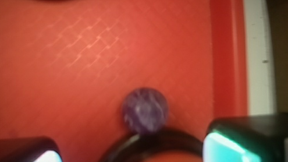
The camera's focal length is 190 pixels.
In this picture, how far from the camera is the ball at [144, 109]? I'd say 99 mm.
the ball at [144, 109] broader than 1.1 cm Yes
